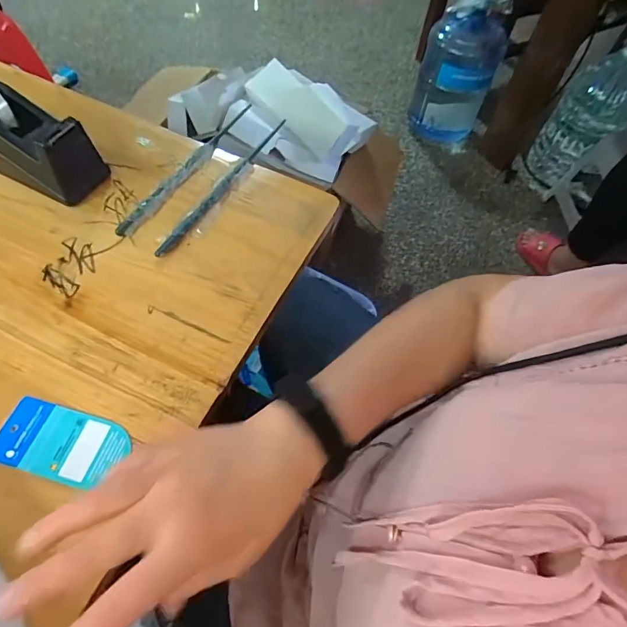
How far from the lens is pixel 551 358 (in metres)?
0.293

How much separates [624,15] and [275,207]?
144.0cm

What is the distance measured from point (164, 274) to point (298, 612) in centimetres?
32.5

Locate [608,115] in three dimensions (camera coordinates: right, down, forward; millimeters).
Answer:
(971, -654, 1408)

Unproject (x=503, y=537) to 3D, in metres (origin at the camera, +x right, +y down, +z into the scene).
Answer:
(0.098, 0.115, 0.226)

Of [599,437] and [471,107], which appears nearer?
[599,437]

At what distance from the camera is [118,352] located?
34.8 cm

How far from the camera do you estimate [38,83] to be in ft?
1.664

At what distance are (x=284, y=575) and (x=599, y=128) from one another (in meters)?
1.632

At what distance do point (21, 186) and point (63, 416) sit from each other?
0.822 feet

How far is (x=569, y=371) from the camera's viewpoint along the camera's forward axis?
0.877ft

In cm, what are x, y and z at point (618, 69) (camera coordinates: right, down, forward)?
(91.9, -73.7, 128.6)

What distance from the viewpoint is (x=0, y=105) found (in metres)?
0.392

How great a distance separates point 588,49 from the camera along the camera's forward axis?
1285 mm

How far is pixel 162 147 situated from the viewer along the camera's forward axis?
0.473 meters

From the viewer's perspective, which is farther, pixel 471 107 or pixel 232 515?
pixel 471 107

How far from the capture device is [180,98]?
1.003 meters

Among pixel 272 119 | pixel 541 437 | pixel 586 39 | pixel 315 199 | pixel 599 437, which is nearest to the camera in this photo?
pixel 599 437

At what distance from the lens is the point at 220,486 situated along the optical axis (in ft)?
0.834

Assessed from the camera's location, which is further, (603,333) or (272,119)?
(272,119)

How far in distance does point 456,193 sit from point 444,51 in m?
0.469

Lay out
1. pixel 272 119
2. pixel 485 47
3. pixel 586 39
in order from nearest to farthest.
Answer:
pixel 272 119 → pixel 586 39 → pixel 485 47
